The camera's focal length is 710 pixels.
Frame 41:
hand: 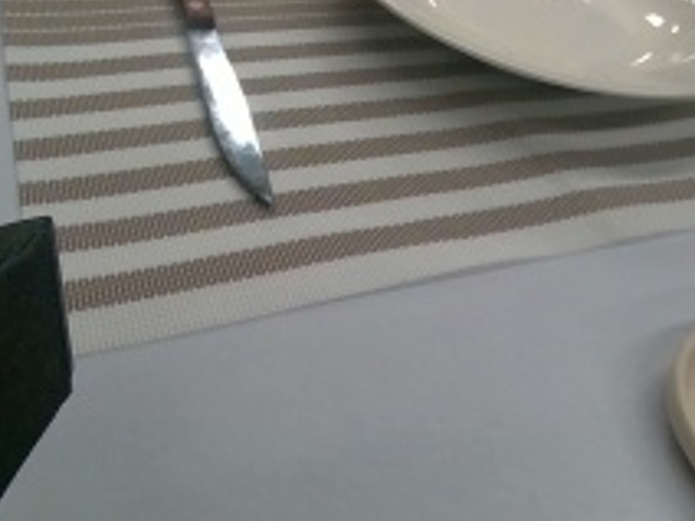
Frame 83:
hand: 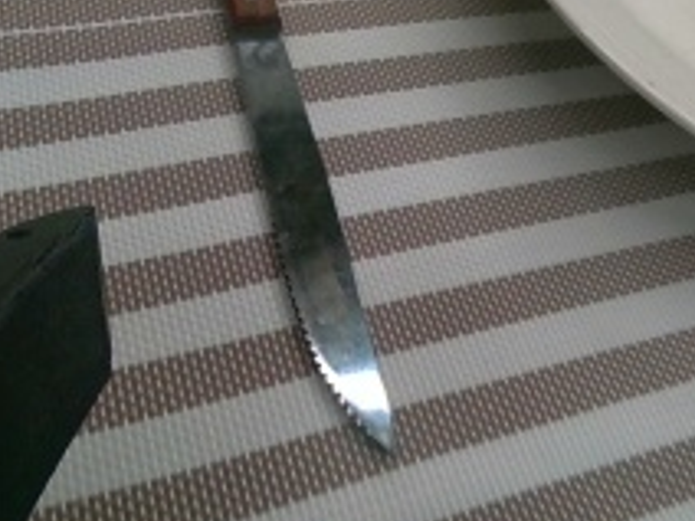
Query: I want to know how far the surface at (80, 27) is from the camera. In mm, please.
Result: about 178 millimeters
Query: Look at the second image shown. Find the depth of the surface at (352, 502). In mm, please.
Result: about 138 millimeters
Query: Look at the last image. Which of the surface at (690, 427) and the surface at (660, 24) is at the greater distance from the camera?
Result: the surface at (660, 24)
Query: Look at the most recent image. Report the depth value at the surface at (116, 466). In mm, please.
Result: about 134 millimeters
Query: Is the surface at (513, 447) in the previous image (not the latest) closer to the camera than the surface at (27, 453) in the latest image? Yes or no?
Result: no
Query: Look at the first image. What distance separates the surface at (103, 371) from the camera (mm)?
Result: about 190 millimeters
